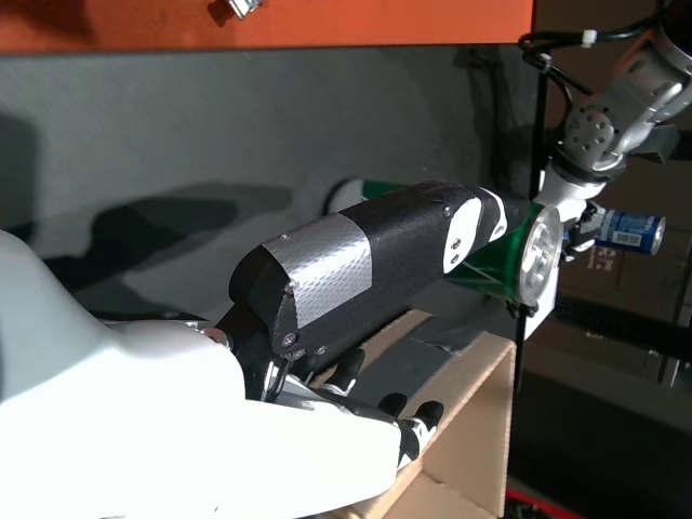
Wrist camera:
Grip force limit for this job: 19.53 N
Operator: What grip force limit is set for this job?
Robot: 19.53 N
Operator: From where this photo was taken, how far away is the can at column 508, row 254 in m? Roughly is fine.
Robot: Approximately 0.20 m
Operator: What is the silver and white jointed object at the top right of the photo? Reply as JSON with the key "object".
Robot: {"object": "robot arm"}
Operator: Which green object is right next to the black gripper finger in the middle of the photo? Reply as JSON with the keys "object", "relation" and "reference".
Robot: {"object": "green can", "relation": "next to", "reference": "black gripper finger"}
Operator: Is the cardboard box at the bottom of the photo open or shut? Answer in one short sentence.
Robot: The cardboard box is open.
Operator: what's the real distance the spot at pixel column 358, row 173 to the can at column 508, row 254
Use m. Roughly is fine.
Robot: Approximately 0.13 m
